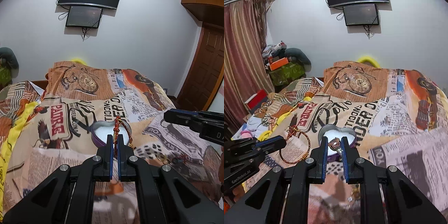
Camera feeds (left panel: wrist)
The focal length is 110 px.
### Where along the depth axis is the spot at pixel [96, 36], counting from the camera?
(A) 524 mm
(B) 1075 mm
B

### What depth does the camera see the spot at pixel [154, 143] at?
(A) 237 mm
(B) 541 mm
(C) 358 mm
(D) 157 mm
A

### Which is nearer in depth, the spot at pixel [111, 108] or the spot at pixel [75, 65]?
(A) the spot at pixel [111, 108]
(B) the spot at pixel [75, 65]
A

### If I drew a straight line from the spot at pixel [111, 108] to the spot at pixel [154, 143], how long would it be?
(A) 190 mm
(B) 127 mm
A

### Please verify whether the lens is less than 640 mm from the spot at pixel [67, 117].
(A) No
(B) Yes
B

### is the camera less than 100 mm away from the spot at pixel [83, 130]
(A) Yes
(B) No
B

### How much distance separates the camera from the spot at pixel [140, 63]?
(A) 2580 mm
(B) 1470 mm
B

